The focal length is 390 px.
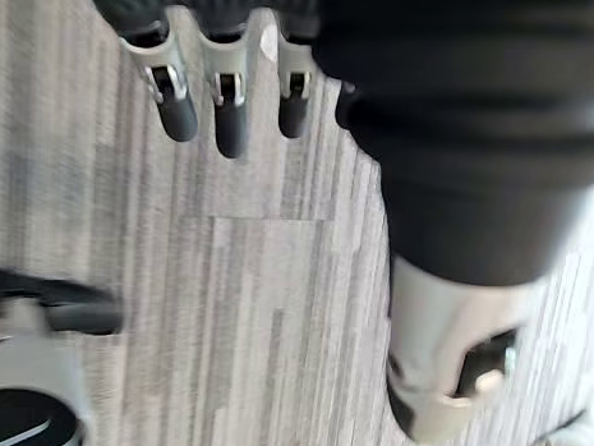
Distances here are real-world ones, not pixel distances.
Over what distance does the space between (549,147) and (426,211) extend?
0.063 ft

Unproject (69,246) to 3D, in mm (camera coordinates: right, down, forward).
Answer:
(-335, 34, 551)

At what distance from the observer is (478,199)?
0.063m

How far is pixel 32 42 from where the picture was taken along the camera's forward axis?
1.590 feet

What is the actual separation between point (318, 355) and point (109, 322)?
463 millimetres

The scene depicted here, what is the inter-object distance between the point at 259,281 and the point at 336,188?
248mm

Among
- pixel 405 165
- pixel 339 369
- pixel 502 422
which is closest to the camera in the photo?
pixel 405 165

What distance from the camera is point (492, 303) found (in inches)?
2.85

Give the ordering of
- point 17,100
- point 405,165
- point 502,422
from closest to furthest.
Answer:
point 405,165 → point 17,100 → point 502,422

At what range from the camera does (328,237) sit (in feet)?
2.685

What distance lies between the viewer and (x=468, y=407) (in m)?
0.088

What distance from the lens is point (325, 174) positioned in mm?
784

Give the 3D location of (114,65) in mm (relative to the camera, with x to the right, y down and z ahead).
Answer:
(-265, -228, 542)

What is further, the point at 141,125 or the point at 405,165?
the point at 141,125

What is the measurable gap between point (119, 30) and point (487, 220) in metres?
0.105

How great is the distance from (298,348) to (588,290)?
1.366 metres

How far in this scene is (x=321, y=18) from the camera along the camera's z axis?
0.062 meters

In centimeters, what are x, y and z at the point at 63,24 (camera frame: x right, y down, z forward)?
(-31.5, -26.8, 49.9)

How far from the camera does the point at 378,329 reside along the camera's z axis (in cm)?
96.2

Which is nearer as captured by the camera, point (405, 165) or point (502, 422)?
point (405, 165)

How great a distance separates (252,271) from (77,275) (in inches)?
11.68

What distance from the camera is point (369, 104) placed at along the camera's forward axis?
0.065 meters

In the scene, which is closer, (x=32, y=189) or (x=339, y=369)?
(x=32, y=189)
